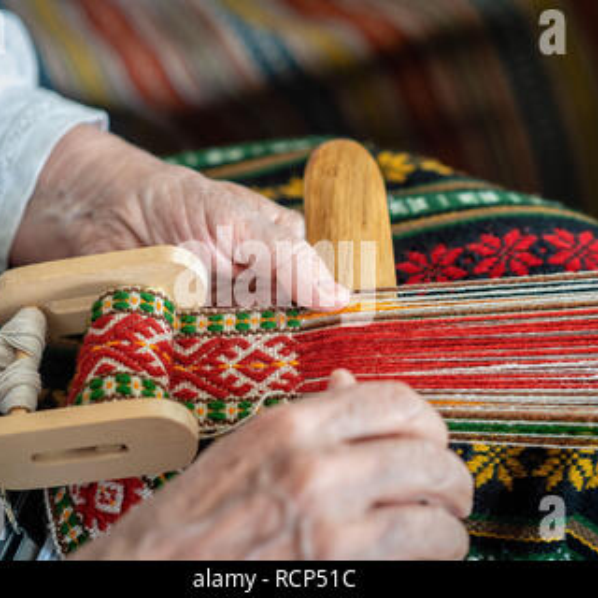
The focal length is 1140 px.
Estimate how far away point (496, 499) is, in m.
0.517
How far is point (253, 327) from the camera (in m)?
0.534
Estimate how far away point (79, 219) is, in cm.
64.8
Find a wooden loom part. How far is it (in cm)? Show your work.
Pixel: (96, 423)
Opposite edges: (56, 484), (126, 251)
Apparent size = sqrt((126 - 56)^2 + (484 - 251)^2) = 243 px
Real size: about 10.5 cm
Depth = focal length * real size / apparent size = 1140 * 10.5 / 243 = 49.3 cm
